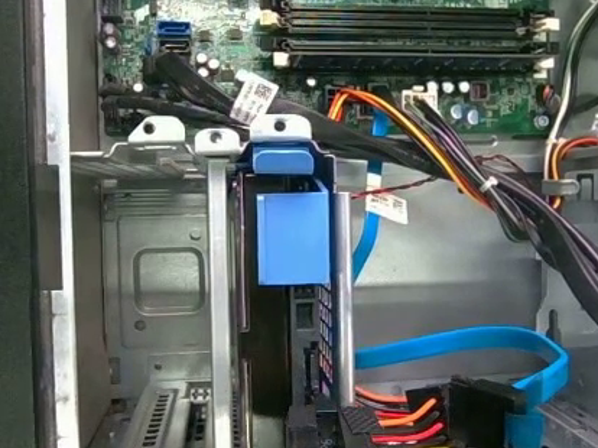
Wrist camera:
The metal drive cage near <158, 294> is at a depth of 12.3 inches.
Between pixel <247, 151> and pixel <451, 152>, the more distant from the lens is pixel <451, 152>.
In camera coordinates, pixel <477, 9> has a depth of 12.1 inches.
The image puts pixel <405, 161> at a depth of 10.4 inches.
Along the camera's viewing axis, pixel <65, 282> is 5.8 inches out.
